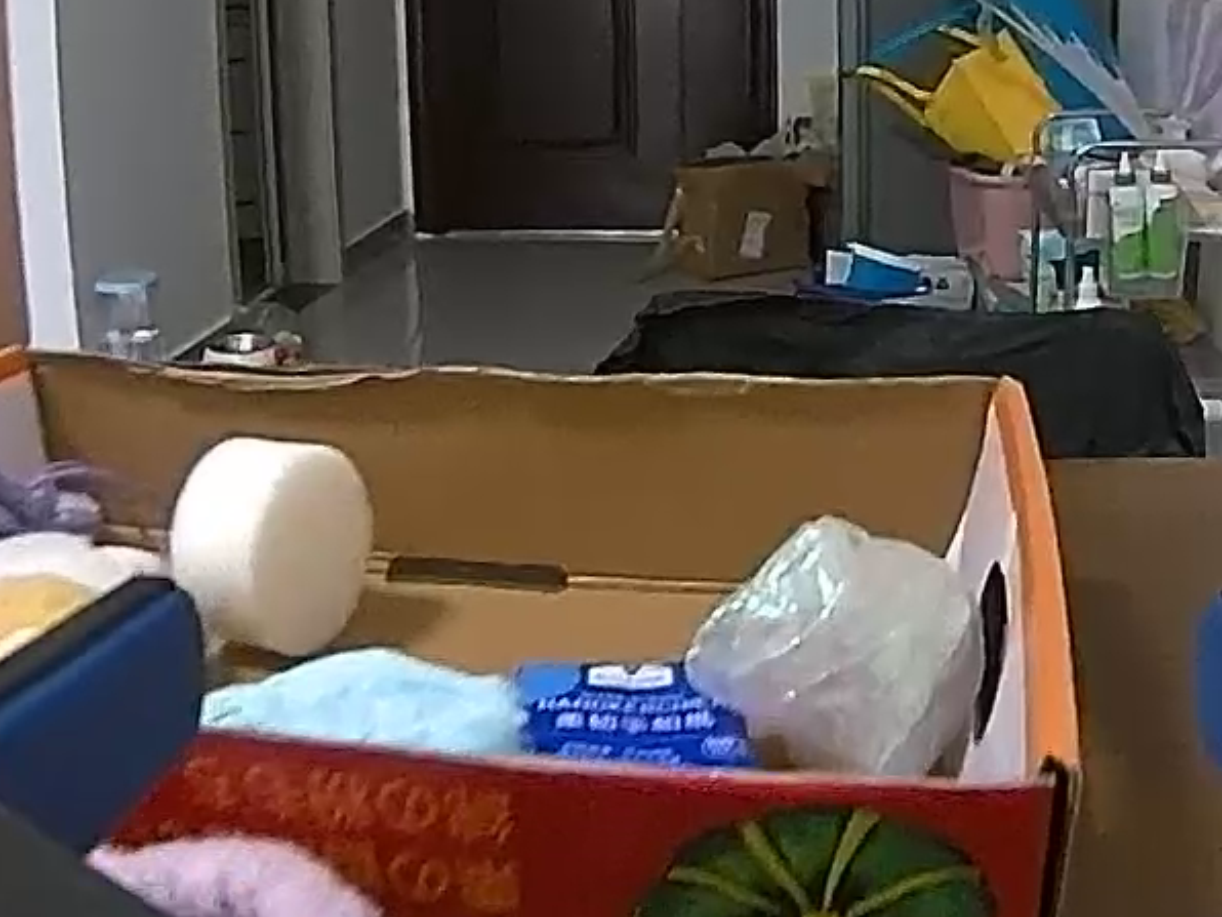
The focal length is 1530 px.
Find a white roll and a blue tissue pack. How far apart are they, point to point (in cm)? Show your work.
White roll: at (273, 515), depth ≈ 39.4 cm
Blue tissue pack: at (581, 710), depth ≈ 32.8 cm
Offset across the image ≈ 9.3 cm
Depth offset = 39.4 - 32.8 = 6.6 cm
Total distance = √(offset across the image² + depth offset²) = √(9.3² + 6.6²) = 11.4 cm
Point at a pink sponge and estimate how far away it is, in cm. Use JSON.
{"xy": [251, 895], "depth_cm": 21.3}
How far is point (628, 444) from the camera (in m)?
0.452
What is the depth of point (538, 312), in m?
3.913
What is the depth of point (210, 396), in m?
0.471
